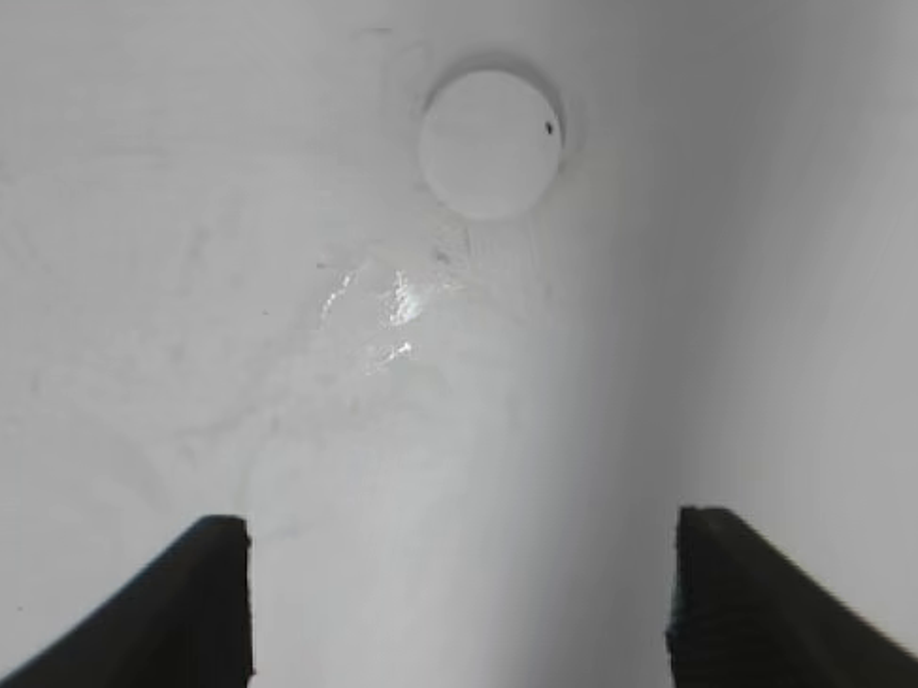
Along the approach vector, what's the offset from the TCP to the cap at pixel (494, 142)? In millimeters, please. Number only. 157
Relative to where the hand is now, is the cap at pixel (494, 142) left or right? right
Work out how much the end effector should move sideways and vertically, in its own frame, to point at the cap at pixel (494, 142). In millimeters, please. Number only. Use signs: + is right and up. [12, 29]
